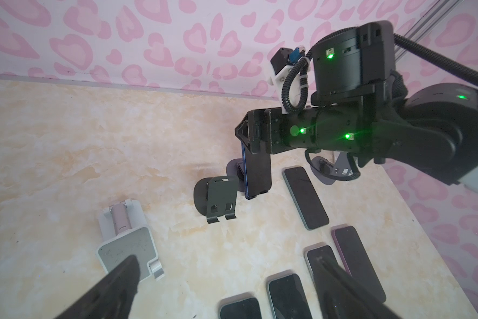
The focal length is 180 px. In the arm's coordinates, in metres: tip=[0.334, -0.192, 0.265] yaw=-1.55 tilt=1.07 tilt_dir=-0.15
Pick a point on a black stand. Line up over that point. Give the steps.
Black stand: pixel (214, 191)
Spot straight below the gripper: (178, 284)
Error right in the image ≈ 0.039 m
Error up in the image ≈ 0.128 m
Image right, in the arm's axes = (cos(yaw), sin(yaw)) = (cos(-1.55), sin(-1.55)) = (0.021, -1.000)
Image up, in the arm's axes = (-sin(yaw), cos(yaw)) = (1.000, 0.021)
Move = error right × image right + error up × image up = 0.039 × (0.021, -1.000) + 0.128 × (1.000, 0.021) = (0.129, -0.036) m
Target = tip + move = (0.334, -0.192) + (0.129, -0.036) = (0.463, -0.228) m
Distance to move = √(0.129² + (-0.036)²) = 0.134 m
Lined up before the move (within 0.02 m)? 0.134 ≥ 0.02, so no
